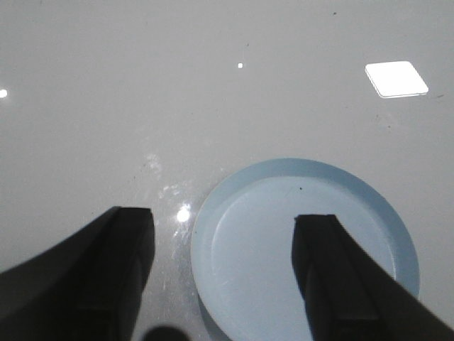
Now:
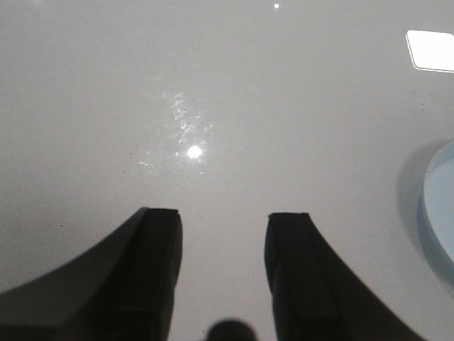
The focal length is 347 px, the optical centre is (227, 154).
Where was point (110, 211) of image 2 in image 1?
hidden
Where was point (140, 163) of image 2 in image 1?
hidden
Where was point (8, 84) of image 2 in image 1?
out of view
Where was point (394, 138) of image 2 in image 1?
[369, 168]
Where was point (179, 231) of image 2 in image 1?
on the gripper
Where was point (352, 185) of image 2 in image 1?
hidden
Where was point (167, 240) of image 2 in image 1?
on the gripper
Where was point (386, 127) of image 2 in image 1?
[358, 157]
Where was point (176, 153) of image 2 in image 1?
hidden
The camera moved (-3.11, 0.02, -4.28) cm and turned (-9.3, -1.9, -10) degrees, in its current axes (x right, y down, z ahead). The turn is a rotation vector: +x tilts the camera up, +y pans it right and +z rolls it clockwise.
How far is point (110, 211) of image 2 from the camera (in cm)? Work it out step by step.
Match in image 1: hidden, so can't triangulate
Estimated depth: about 33.5 cm
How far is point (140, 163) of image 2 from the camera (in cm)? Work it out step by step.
Match in image 1: hidden, so can't triangulate
Estimated depth: about 36.2 cm
